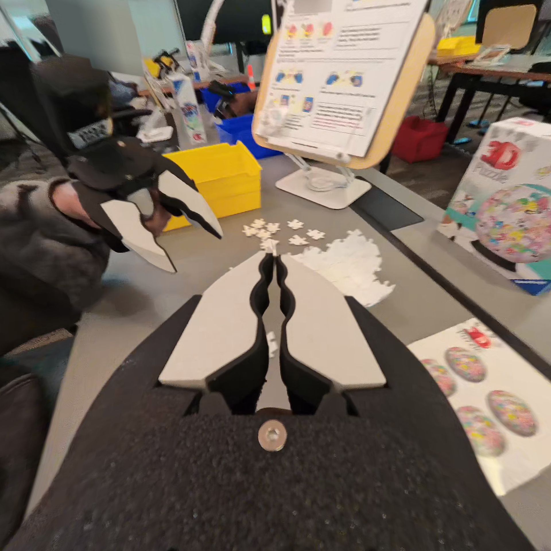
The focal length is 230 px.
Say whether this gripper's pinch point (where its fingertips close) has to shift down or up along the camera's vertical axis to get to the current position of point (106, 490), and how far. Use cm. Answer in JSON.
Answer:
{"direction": "down", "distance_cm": 4.9}

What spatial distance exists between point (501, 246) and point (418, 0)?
0.412 meters

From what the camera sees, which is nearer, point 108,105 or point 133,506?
point 133,506

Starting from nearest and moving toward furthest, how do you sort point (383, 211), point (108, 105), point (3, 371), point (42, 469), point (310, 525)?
point (310, 525), point (108, 105), point (42, 469), point (3, 371), point (383, 211)

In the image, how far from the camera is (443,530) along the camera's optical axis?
0.038 meters

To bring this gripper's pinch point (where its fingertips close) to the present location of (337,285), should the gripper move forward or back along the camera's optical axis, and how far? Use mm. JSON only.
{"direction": "forward", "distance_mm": 226}

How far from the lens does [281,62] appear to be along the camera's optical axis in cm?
50.9

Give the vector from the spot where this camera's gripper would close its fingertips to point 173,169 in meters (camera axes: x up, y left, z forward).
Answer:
(0.108, 0.114, 0.116)

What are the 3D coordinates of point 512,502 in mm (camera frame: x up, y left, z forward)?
(-207, -216, 211)

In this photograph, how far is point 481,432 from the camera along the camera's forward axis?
9.71 inches

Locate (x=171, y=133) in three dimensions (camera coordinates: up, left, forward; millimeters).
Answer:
(711, 520, 1156)

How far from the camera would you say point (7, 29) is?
306.8 cm

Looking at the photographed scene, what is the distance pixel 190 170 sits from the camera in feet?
2.116

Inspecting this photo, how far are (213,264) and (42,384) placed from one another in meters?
0.323

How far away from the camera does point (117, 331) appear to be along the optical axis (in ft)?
1.192

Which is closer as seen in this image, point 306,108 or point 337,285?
point 337,285

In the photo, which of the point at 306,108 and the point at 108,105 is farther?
the point at 306,108

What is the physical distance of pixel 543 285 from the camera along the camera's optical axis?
341mm

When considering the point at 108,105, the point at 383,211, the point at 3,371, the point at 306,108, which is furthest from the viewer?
the point at 383,211

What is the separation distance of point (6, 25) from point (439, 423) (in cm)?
577.2

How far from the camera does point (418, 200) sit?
1.854 ft

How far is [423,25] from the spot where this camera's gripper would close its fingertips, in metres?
0.500

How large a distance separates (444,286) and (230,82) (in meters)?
1.859

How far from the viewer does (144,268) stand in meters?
0.461

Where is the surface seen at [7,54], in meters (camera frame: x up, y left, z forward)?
(0.876, 1.062, 0.917)

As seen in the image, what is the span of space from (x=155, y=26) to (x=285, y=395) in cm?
523.6

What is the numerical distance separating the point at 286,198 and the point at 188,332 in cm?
58.4
